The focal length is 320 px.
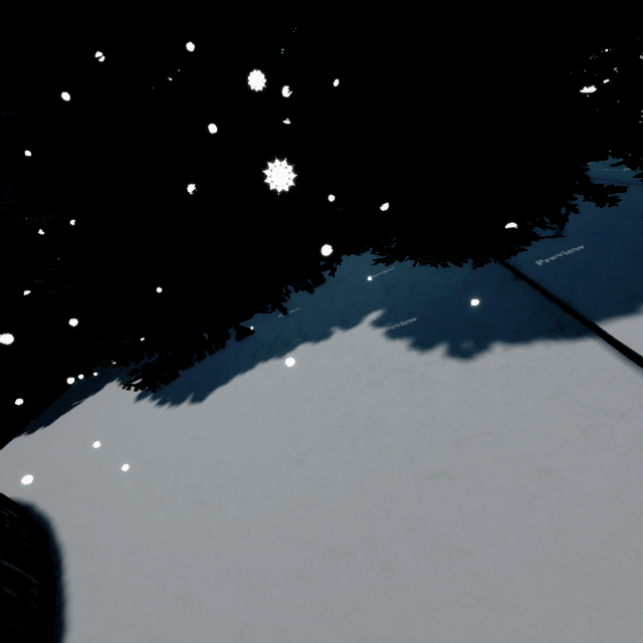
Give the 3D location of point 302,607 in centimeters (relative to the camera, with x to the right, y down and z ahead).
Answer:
(-15, 234, 263)

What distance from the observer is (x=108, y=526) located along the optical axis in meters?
4.58

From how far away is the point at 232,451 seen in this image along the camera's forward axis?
4.70 m

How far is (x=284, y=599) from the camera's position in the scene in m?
2.75

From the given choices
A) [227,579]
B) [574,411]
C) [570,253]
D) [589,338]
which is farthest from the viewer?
[570,253]

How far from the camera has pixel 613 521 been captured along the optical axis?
221cm

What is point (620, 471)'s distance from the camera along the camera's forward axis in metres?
2.42

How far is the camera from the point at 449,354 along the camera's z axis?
14.2 ft

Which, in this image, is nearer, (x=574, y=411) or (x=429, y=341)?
(x=574, y=411)

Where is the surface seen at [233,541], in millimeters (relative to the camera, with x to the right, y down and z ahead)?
(-941, 2350, 3441)

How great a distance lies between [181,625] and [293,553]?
120 cm

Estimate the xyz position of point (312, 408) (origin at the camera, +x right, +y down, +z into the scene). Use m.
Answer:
(-0.12, 1.27, 4.69)

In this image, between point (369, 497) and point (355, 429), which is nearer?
point (369, 497)

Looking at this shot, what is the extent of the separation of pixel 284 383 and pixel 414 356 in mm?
2272

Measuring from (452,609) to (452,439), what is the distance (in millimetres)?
1379

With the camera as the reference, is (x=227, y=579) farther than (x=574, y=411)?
Yes

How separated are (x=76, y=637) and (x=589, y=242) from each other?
7.98m

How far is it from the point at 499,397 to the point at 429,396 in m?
0.76

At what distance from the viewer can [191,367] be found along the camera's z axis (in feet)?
27.3

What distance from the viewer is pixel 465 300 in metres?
5.16

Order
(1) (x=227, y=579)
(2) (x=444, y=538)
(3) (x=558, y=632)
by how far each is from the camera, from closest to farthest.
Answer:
1. (3) (x=558, y=632)
2. (2) (x=444, y=538)
3. (1) (x=227, y=579)

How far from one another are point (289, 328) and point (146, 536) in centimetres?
453

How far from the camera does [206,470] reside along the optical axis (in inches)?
182
